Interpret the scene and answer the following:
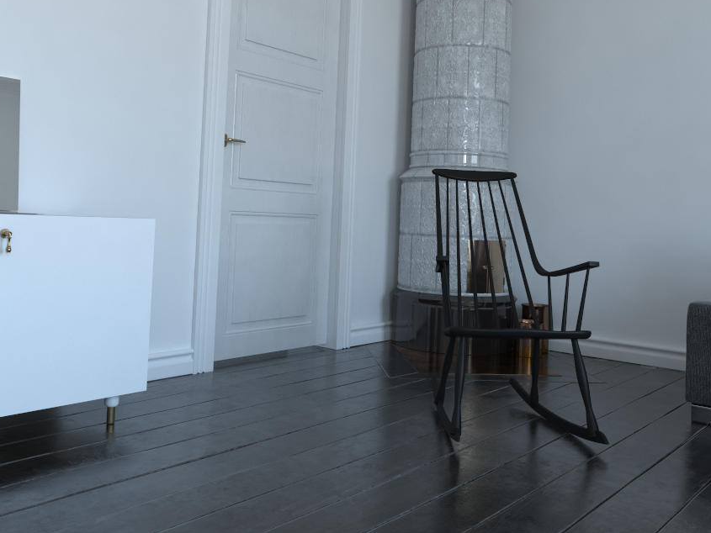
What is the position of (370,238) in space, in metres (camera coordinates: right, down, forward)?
(0.09, -0.18, 4.57)

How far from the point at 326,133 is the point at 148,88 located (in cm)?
129

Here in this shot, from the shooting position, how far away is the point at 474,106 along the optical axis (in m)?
4.34

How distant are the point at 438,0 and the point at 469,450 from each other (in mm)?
2841

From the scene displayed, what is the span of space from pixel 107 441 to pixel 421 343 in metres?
2.29

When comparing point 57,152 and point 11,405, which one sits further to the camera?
point 57,152

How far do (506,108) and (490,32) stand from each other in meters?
0.48

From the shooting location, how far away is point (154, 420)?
274 centimetres

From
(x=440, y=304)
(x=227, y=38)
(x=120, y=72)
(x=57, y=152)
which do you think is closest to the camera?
(x=57, y=152)

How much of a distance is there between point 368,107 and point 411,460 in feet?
8.40

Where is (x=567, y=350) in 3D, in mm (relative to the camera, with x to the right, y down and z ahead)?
(1277, 502, 4588)

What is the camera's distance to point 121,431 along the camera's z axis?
2590mm

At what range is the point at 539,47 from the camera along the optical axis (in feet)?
15.2

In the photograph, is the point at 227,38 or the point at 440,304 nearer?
the point at 227,38

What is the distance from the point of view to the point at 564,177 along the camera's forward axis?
15.0 feet

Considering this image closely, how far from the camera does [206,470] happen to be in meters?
2.26

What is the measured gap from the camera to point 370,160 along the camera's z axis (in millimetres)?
4512

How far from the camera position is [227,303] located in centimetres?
377

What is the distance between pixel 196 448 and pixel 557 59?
11.0ft

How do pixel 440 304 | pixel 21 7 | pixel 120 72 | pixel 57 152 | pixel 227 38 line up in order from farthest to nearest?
pixel 440 304 → pixel 227 38 → pixel 120 72 → pixel 57 152 → pixel 21 7

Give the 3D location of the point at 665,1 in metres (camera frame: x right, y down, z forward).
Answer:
(1.78, -1.52, 4.15)

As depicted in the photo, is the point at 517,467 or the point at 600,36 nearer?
the point at 517,467

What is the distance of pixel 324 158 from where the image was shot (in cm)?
426
